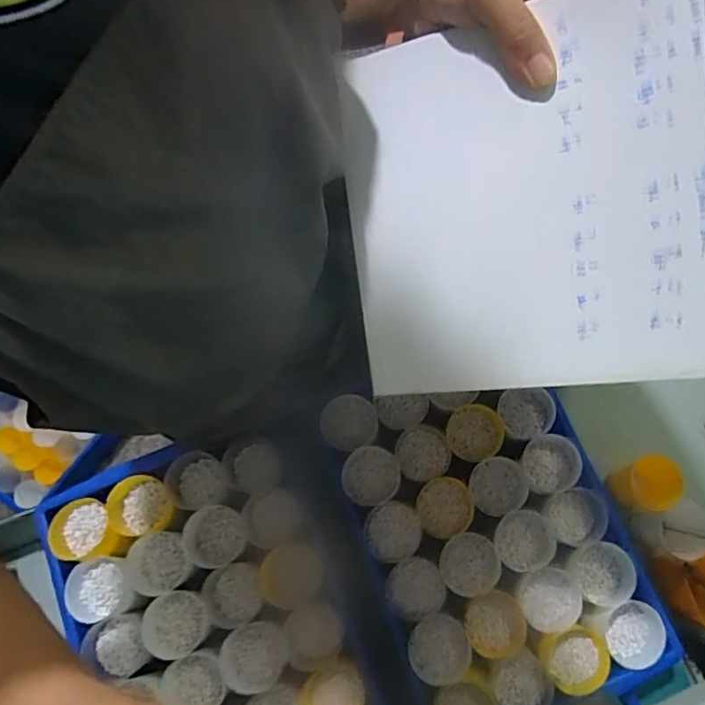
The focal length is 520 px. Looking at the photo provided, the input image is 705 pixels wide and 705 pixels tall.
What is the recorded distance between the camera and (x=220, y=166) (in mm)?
255

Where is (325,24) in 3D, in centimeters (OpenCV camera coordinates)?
(-1.1, -16.0, 26.9)

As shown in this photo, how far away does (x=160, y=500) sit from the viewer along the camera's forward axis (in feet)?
1.944

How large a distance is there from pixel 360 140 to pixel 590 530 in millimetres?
465

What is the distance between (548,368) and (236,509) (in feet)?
1.313

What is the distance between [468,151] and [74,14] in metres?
0.199

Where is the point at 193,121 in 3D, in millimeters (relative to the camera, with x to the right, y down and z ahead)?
(-66, -98, 239)

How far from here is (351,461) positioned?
0.584 meters

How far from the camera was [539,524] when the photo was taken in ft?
1.801

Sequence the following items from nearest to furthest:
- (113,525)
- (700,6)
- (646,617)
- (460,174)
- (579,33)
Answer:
(700,6)
(579,33)
(460,174)
(646,617)
(113,525)

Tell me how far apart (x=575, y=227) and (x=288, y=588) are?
0.455m

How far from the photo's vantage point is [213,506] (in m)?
0.588

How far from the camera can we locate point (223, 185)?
0.855 feet

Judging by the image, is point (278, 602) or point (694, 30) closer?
point (694, 30)

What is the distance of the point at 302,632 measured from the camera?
549 mm

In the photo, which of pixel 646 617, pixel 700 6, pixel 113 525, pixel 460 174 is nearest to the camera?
pixel 700 6

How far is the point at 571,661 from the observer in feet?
1.678

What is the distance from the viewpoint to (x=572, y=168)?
27.6 centimetres

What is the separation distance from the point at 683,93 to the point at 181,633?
626mm

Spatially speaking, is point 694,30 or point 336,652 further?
point 336,652

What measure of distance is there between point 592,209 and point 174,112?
0.681ft

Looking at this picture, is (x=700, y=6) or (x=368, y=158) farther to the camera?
(x=368, y=158)

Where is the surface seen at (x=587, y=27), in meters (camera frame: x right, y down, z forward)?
(0.122, -0.165, 0.264)
